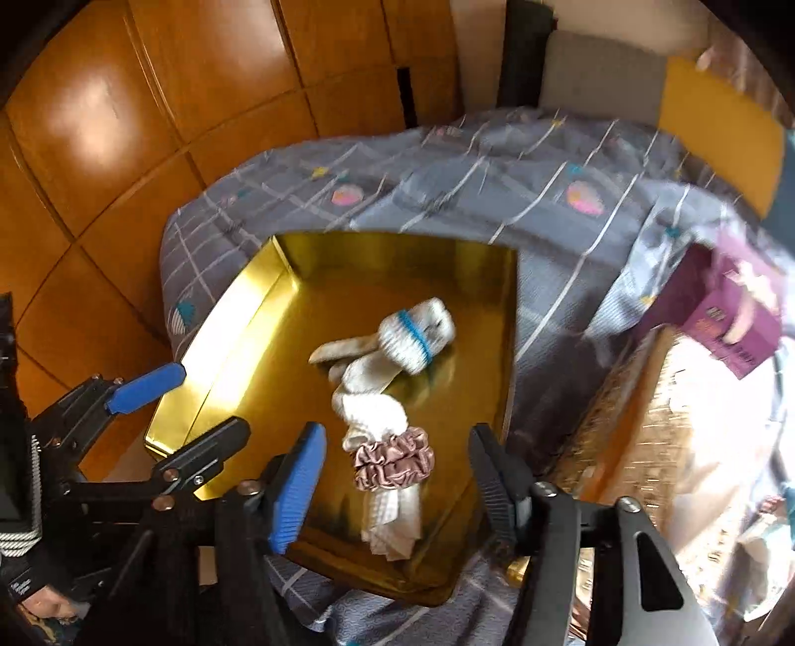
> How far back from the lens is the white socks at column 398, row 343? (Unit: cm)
22.1 centimeters
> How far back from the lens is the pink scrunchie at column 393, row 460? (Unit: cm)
16.9 centimeters
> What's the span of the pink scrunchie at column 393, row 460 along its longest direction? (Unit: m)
0.050 meters
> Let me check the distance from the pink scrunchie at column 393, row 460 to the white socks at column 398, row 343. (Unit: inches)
3.4 inches
